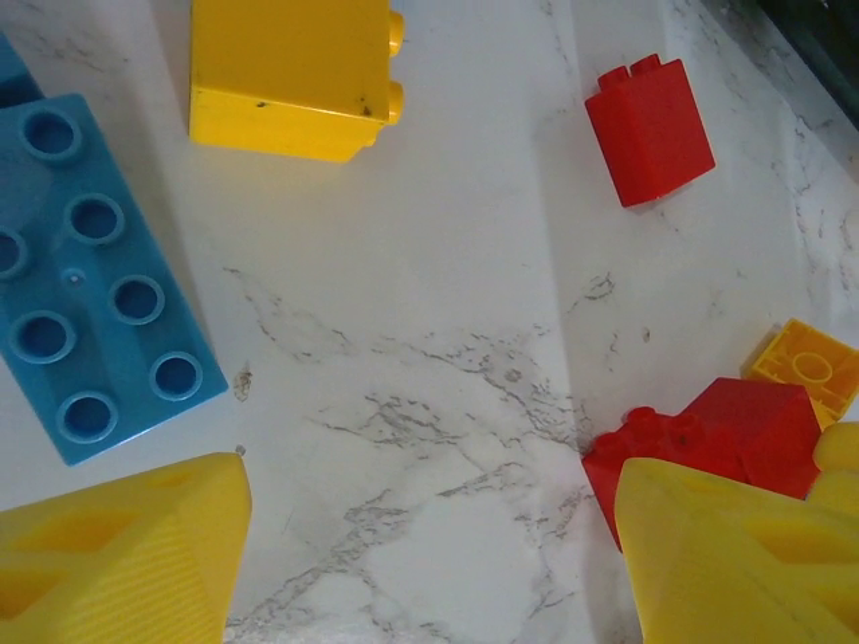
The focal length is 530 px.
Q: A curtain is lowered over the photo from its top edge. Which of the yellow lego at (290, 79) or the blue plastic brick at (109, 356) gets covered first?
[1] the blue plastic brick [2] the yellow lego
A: [2] the yellow lego
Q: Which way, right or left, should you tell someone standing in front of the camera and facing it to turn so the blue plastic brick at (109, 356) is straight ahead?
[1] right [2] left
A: [1] right
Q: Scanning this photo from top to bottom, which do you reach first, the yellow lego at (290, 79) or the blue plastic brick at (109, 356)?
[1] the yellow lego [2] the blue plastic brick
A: [1] the yellow lego
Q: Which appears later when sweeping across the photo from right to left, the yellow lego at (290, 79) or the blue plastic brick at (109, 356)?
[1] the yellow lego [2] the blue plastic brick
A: [2] the blue plastic brick
